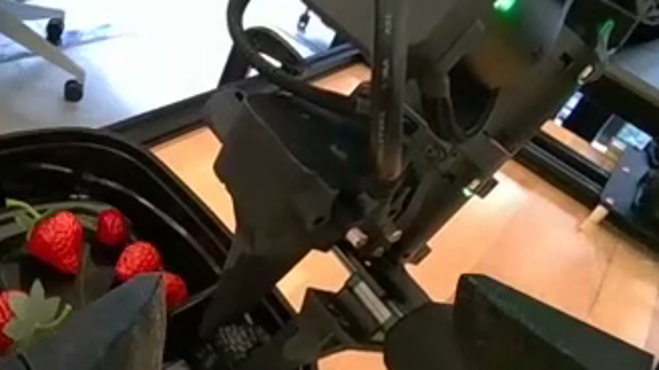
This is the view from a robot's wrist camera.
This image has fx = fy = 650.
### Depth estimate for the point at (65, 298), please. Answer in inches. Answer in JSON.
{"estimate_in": 13.5}

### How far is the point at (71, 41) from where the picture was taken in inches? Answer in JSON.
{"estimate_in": 88.6}

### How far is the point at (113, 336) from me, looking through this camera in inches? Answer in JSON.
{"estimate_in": 3.1}

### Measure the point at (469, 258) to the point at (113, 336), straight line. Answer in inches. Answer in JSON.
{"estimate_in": 19.7}

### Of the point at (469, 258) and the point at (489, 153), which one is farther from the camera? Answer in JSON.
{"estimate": "point at (469, 258)"}

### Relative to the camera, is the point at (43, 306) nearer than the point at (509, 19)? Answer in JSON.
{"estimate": false}

